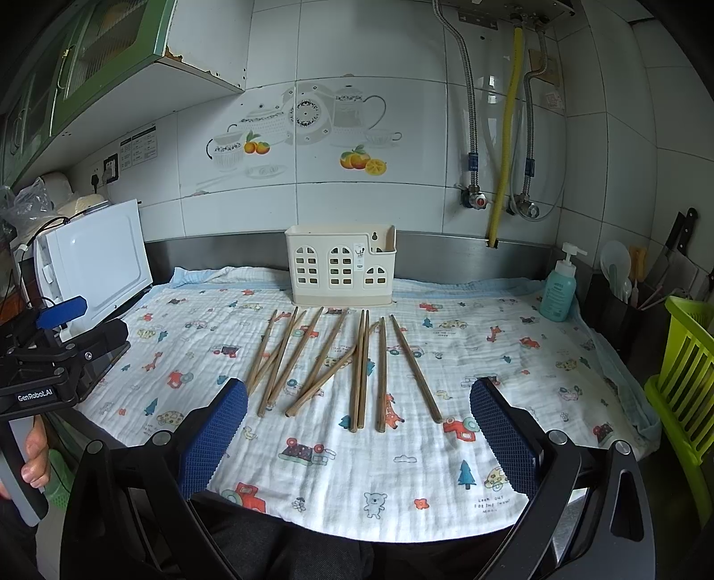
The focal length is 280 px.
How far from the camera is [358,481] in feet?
0.705

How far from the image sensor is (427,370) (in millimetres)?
357

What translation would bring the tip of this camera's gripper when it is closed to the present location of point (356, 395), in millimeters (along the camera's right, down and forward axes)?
(-1, 72, 182)

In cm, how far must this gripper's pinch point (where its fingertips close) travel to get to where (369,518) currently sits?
15.5

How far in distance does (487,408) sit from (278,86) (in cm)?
67.5

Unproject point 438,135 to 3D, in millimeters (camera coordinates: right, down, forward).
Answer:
(178, -361, 492)

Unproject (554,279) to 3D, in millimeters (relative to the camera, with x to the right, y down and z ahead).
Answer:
(398, -48, 446)

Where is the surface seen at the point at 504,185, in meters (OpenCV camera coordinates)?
(0.325, -0.259, 0.502)

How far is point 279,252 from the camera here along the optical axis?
61.2 centimetres

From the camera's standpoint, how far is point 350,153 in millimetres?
526

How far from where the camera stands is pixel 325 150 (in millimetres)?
524

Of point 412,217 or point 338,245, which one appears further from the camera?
point 412,217

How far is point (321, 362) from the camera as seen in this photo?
1.207ft

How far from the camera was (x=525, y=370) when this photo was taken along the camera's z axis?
339 mm

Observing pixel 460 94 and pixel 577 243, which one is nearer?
pixel 460 94

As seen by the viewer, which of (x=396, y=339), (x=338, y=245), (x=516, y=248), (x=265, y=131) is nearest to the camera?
(x=396, y=339)

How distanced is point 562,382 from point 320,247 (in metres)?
0.448

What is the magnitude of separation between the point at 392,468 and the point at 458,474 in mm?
65

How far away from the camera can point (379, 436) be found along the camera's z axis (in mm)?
264

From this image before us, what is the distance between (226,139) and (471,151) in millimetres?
551

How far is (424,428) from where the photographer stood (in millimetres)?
272

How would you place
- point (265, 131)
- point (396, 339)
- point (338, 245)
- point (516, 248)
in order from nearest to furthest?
1. point (396, 339)
2. point (338, 245)
3. point (265, 131)
4. point (516, 248)

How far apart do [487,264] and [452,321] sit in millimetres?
227

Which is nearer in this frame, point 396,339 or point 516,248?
point 396,339

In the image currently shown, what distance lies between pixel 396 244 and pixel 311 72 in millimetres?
445

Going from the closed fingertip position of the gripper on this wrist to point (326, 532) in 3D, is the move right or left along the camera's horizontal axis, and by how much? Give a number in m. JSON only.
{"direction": "left", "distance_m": 0.026}

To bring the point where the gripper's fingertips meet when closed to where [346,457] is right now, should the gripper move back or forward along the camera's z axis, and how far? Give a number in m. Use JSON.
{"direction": "forward", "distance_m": 0.111}
